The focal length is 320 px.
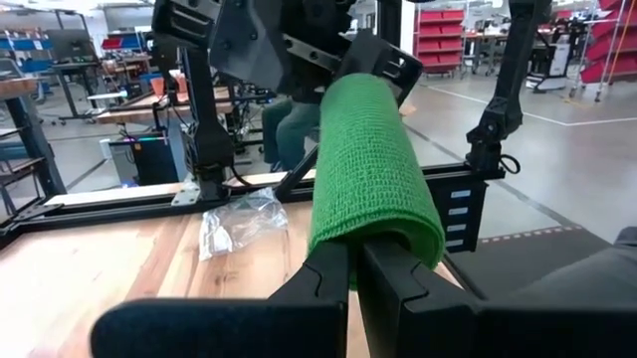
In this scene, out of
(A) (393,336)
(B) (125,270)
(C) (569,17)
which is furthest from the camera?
(C) (569,17)

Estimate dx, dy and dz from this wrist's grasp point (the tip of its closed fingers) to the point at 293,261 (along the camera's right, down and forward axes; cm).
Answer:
(-5.3, 10.5, 39.8)

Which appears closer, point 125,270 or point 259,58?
point 259,58

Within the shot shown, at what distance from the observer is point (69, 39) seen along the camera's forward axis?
174.45 inches

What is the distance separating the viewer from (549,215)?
1997mm

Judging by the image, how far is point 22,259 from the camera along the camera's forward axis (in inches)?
21.50

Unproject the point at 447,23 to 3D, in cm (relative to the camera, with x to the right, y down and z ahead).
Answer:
(202.7, -253.7, 512.8)

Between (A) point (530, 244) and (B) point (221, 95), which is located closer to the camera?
(A) point (530, 244)

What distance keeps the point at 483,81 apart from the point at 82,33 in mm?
6065

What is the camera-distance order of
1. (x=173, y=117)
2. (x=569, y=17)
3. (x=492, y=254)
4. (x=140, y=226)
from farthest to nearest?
(x=569, y=17) > (x=173, y=117) > (x=492, y=254) > (x=140, y=226)

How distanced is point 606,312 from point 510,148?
140.31 inches

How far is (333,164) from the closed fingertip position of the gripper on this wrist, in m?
0.03

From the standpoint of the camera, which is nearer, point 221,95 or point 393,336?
point 393,336

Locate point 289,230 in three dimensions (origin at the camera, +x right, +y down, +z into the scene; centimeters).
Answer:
(-5.8, 8.9, 59.4)

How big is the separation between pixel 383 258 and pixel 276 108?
2536 mm

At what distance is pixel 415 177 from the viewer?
4.30 inches

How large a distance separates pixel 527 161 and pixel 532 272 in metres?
1.59

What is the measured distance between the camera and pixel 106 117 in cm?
190.8

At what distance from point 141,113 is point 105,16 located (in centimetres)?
387.7

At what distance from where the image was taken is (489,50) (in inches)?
204.45

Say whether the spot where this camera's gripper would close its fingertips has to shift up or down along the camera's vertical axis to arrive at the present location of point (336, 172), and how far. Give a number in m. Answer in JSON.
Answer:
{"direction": "up", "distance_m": 0.022}

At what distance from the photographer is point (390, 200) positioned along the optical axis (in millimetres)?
95

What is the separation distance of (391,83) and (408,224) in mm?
172

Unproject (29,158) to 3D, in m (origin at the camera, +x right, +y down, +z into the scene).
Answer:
(-1.420, -0.113, 1.557)

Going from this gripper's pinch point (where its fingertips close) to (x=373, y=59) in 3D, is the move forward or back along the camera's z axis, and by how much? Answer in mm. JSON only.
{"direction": "forward", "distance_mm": 108}

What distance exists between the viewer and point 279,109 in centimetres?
250.2

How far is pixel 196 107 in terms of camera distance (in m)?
0.58
